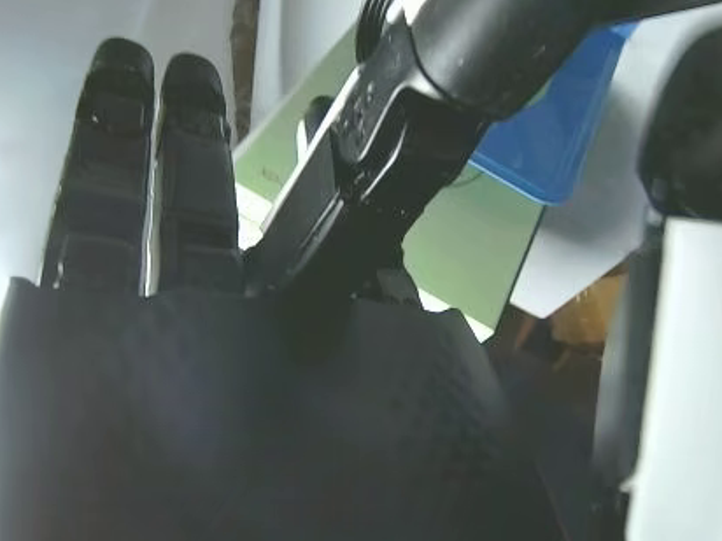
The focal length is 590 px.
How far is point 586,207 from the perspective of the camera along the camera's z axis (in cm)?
57.7

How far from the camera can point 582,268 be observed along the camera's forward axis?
0.65 meters

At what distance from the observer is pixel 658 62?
1.412ft

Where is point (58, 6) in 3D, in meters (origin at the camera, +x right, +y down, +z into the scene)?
(-0.165, -0.145, 0.325)

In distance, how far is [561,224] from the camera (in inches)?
24.00

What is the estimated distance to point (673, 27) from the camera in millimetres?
407

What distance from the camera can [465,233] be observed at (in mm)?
328

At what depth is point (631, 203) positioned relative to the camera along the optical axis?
555mm

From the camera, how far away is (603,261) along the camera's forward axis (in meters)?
0.63

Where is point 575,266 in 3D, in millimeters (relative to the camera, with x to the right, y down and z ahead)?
(244, -4, 652)

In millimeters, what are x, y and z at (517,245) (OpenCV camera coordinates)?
(89, -14, 328)

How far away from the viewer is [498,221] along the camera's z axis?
1.090 ft
